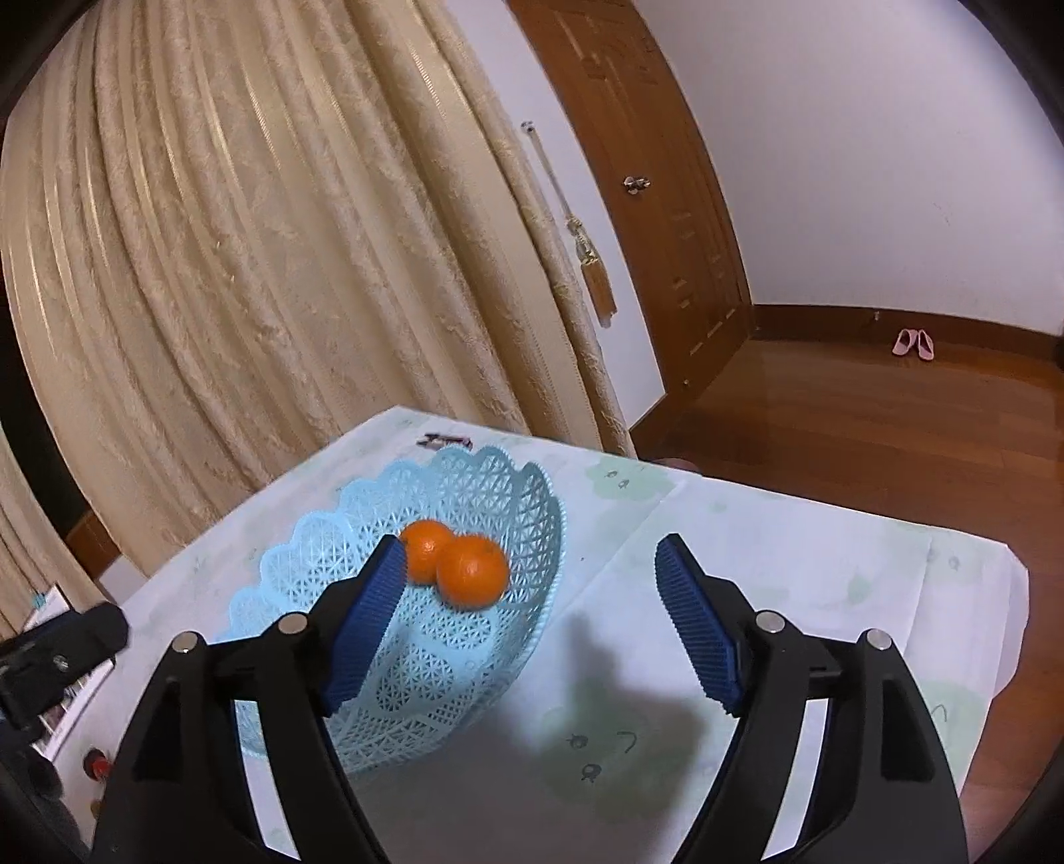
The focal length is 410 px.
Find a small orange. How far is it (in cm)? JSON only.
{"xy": [471, 568], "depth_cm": 19.5}
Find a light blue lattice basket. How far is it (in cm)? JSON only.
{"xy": [441, 667], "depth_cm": 17.5}
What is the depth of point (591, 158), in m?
1.145
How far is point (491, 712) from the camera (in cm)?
14.6
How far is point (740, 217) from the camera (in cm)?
172.4
